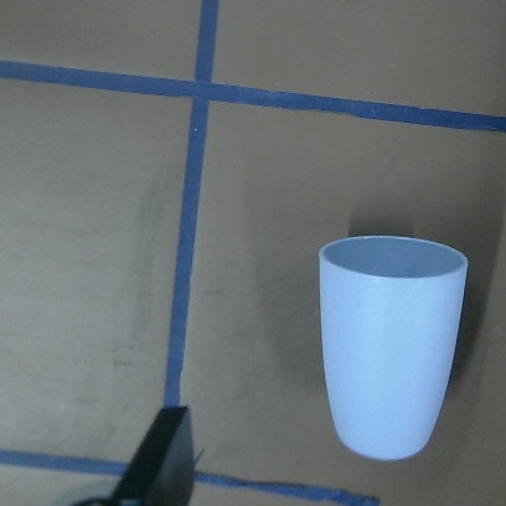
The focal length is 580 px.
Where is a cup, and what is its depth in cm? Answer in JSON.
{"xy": [390, 289], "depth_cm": 27.4}
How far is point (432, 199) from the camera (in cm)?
34.4
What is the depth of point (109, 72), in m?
0.333
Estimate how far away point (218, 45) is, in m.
0.332
